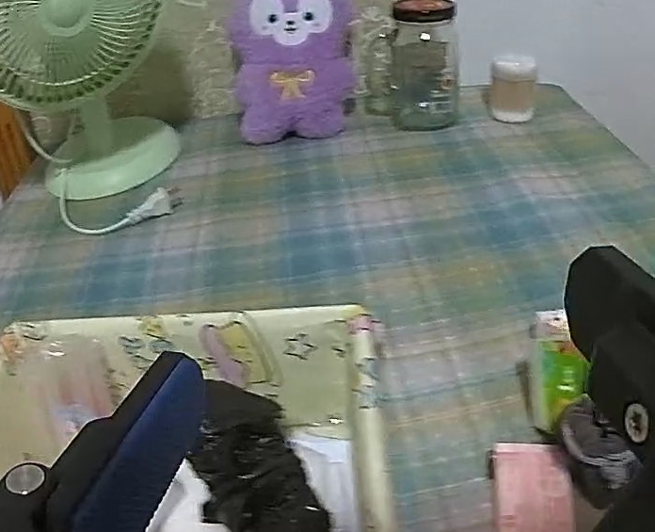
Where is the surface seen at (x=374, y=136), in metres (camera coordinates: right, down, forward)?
(0.052, -0.147, 0.647)

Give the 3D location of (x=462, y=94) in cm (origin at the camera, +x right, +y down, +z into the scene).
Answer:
(17.5, -22.5, 72.5)

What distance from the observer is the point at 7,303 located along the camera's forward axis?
18.28 inches

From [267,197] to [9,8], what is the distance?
1.017 feet

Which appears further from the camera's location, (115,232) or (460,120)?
(460,120)

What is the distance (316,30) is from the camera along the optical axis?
1.970ft

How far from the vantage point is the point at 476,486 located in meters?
0.296

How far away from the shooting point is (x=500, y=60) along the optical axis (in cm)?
61.8

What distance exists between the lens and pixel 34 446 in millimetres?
277

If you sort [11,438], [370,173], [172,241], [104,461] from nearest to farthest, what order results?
[104,461] < [11,438] < [172,241] < [370,173]

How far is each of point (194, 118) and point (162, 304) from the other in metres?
0.369

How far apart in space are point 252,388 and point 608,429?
7.05 inches

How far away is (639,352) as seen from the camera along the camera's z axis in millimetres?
70

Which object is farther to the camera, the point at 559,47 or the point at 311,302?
the point at 559,47

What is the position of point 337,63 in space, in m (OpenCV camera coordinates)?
(0.007, -0.226, 0.624)

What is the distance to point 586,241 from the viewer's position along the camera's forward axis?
44.9 cm

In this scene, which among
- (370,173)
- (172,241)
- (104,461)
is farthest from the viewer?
(370,173)

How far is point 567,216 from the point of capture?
0.483 metres

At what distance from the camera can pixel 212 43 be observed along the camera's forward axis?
2.237 ft

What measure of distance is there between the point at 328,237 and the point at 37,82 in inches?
12.25

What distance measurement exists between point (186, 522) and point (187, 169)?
41.9 cm

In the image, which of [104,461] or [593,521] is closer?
[104,461]

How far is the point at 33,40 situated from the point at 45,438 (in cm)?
34.8
